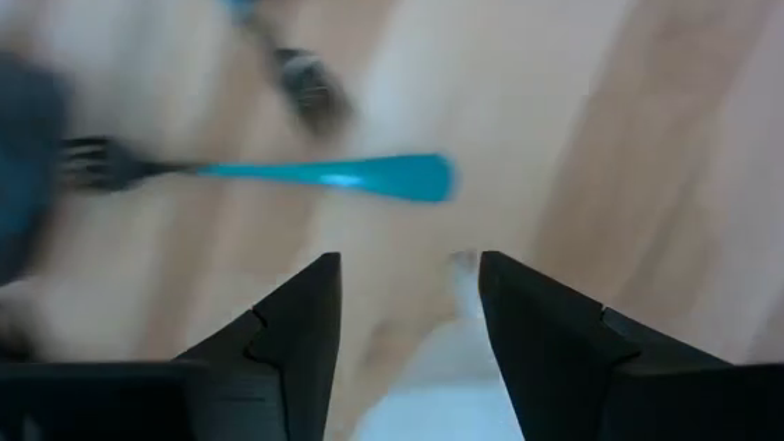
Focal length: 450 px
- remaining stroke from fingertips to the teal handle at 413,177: 9.1 cm
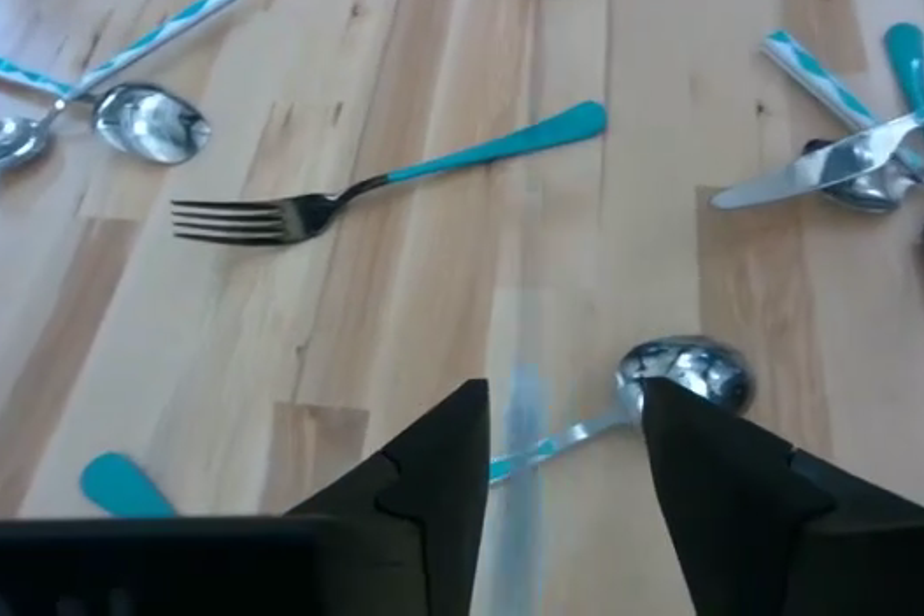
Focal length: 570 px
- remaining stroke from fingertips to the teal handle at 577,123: 19.8 cm
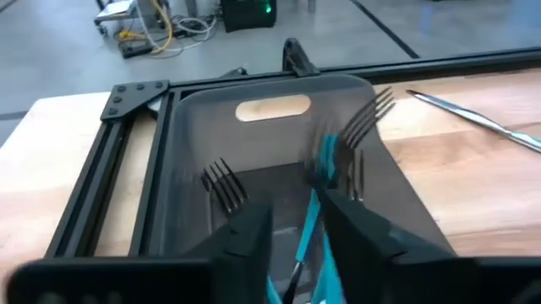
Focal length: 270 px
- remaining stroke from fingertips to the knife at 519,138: 17.2 cm
